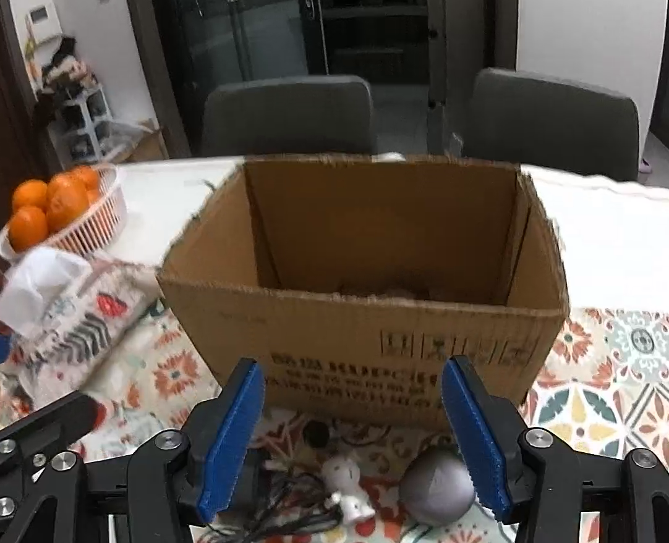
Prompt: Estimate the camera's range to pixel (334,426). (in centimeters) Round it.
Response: About 28 cm.

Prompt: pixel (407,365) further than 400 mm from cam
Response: No.

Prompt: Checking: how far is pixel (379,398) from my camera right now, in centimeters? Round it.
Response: Roughly 24 cm from the viewpoint.

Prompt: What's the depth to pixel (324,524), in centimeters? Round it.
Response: Around 22 cm.

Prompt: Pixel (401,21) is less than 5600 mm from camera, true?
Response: Yes.

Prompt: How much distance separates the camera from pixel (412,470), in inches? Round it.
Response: It's 9 in away.

